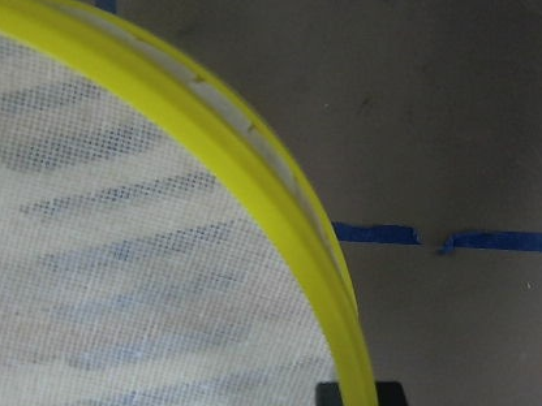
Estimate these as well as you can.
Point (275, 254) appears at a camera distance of 153 millimeters.
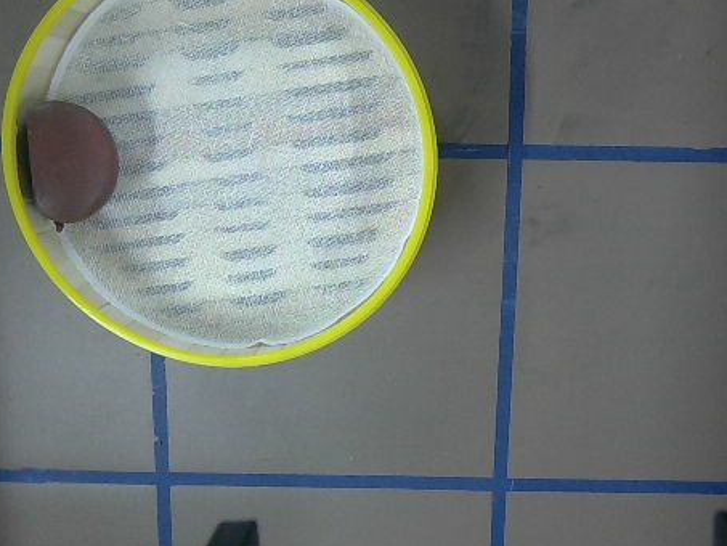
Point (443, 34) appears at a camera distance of 476 millimeters.
